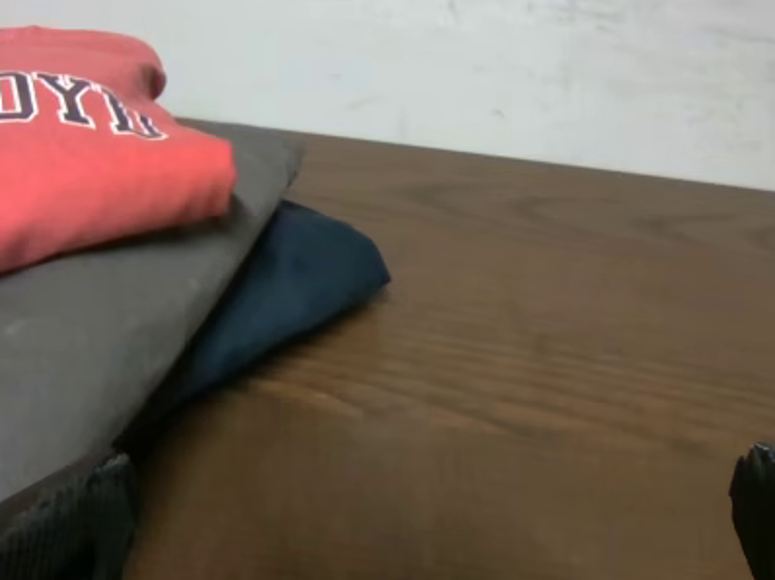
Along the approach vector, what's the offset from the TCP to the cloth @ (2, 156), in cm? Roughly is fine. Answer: Roughly 14 cm ahead of the tips.
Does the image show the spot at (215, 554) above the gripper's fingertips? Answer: No.
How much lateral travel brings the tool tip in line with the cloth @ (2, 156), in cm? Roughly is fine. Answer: 15 cm left, roughly.
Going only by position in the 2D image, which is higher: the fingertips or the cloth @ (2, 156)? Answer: In the 2D image, the cloth @ (2, 156) appears higher than the fingertips.
